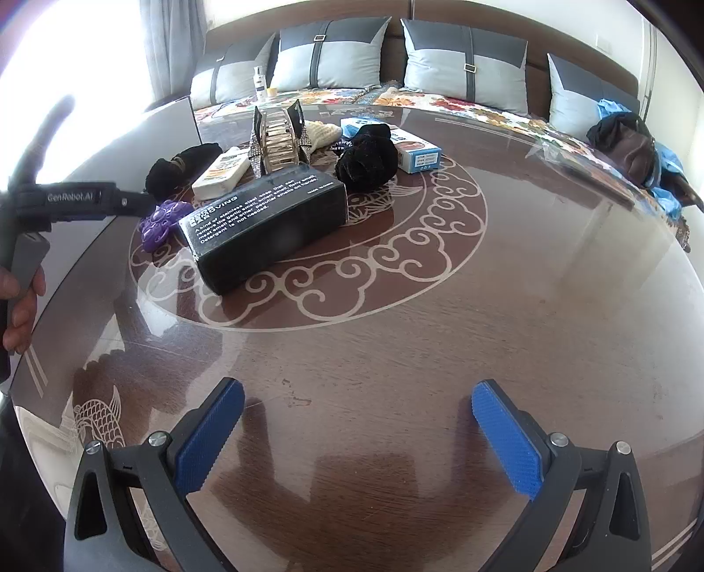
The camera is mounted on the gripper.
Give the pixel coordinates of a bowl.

No bowl in view, so I can't say.

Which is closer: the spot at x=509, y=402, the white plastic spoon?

I don't see any white plastic spoon in this image.

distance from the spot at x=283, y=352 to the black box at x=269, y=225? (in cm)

7.1 cm.

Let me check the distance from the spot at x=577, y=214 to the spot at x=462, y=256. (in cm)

18.5 cm.

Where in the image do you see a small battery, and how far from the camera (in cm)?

I don't see the small battery anywhere in the frame.

